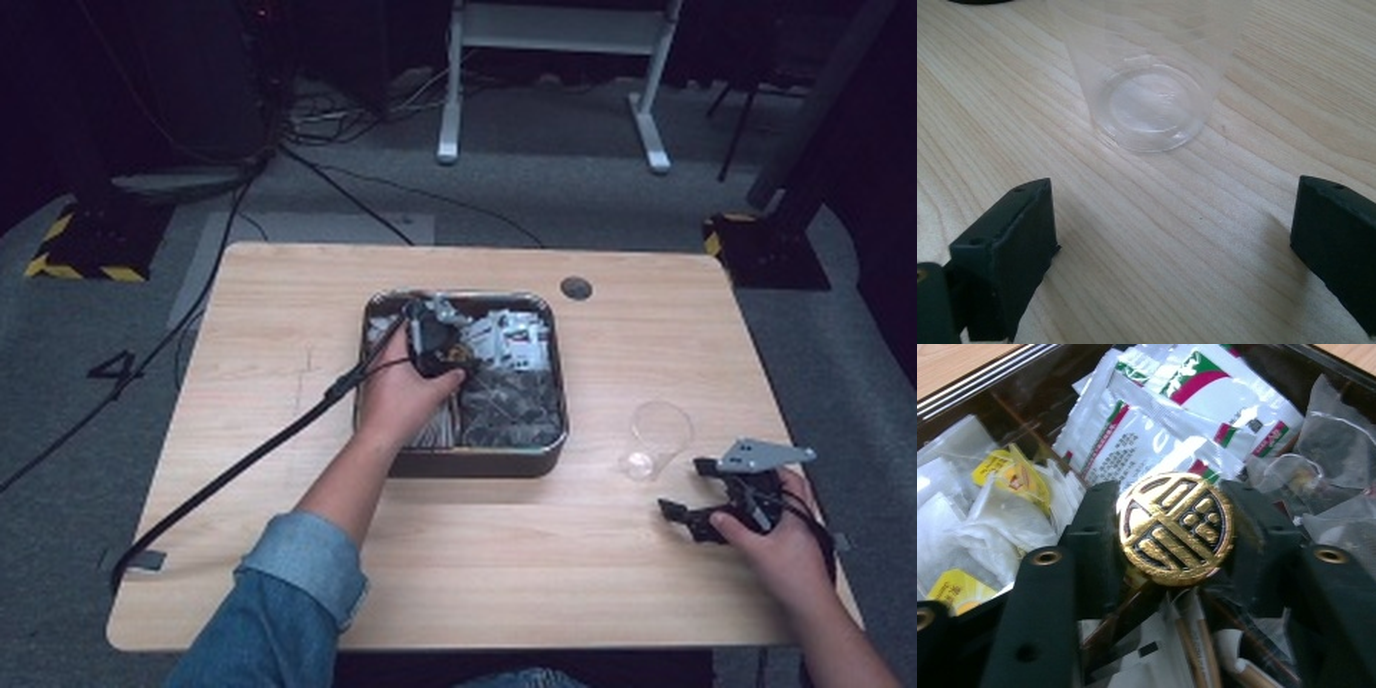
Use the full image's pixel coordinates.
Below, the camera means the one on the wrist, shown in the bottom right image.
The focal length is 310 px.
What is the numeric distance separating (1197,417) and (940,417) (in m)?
0.120

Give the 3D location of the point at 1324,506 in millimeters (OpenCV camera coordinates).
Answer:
(69, -4, 120)

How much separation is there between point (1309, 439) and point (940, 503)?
156 millimetres

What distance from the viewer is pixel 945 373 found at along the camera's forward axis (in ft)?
0.784

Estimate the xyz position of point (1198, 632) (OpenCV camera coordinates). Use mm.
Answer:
(17, 38, 100)

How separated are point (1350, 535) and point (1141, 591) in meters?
0.081

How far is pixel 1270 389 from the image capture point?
15.9 cm

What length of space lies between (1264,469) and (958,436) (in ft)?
0.465

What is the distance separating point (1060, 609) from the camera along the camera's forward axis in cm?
5.8

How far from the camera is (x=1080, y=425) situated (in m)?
0.171

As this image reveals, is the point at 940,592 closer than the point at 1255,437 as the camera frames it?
Yes

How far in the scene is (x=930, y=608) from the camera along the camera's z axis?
0.061 meters

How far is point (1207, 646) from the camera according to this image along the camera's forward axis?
0.098m

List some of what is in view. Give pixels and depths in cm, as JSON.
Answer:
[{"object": "round gold-and-black medallion", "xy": [1175, 528], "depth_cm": 8.7}, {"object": "white sachets", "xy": [1131, 436], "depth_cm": 15.3}]

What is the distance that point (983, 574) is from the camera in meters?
0.114

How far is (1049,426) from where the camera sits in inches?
7.53

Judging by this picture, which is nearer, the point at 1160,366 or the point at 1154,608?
the point at 1154,608

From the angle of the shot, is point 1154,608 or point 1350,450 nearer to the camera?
point 1154,608
